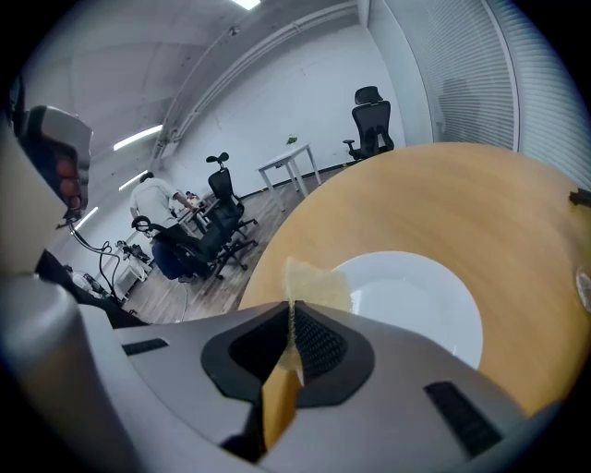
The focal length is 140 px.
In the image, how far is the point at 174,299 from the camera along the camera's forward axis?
1.60 m

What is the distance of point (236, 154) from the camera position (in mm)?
3206

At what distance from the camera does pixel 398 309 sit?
0.318 ft

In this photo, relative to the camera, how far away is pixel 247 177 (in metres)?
3.60

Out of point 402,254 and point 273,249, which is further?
point 273,249

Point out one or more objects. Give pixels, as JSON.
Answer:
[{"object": "plate", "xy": [420, 299]}, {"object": "sponge", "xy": [317, 284]}]

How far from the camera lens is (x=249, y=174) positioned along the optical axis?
138.24 inches

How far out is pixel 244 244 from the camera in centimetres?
172.0

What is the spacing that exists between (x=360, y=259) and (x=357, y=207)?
0.428 ft

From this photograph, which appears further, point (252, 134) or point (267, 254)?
point (252, 134)

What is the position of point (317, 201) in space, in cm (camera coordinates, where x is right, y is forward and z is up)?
(5.2, 32.8, 8.0)

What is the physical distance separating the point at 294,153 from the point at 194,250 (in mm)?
1573

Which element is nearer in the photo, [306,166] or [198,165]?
[306,166]

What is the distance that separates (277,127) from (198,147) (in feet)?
8.95

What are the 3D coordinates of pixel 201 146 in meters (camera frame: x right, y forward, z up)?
(-2.788, 3.267, 2.631)

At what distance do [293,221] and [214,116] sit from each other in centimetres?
431.0

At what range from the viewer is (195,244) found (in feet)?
4.10

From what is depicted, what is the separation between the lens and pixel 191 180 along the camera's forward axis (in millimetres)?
4248
